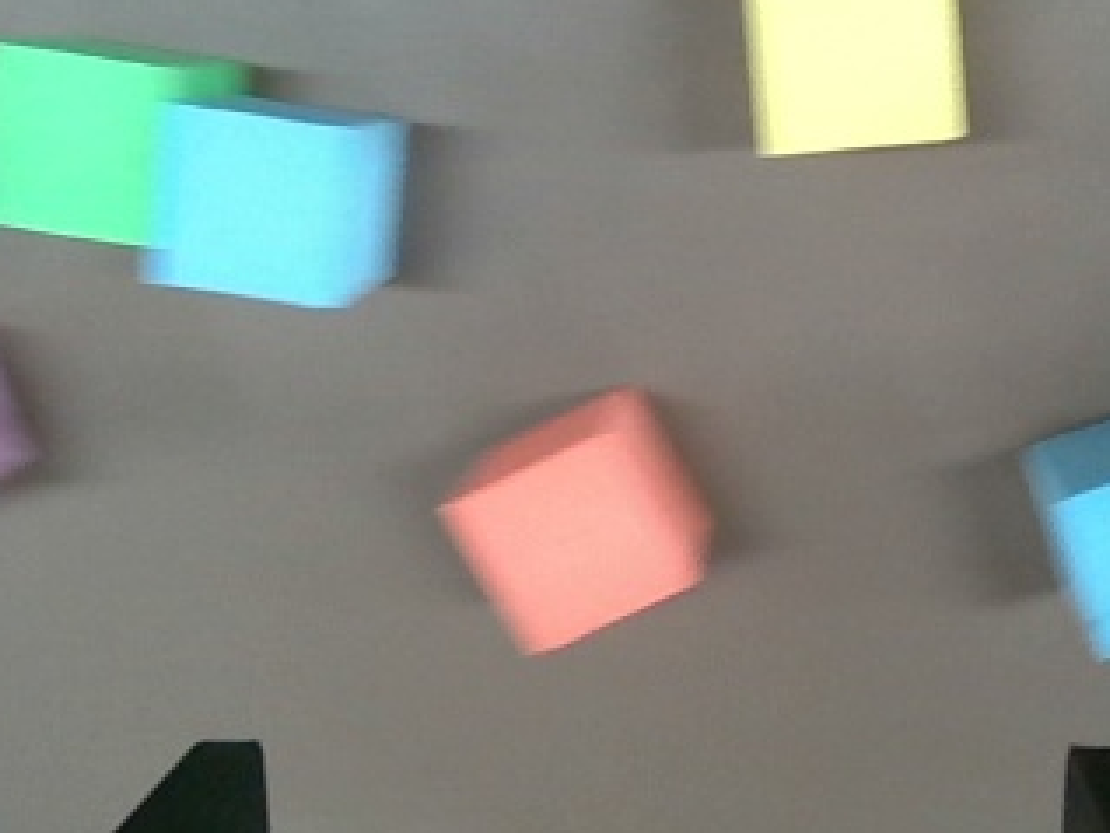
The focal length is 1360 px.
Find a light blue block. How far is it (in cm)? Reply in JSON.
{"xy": [274, 197], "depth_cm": 43.5}
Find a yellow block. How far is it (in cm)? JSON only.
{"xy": [852, 33], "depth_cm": 42.1}
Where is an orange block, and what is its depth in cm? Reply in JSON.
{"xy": [579, 519], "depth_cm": 45.8}
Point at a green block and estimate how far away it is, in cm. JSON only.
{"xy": [57, 117], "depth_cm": 43.3}
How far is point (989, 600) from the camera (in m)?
0.527
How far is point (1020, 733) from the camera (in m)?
0.538
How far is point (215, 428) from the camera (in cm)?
51.7
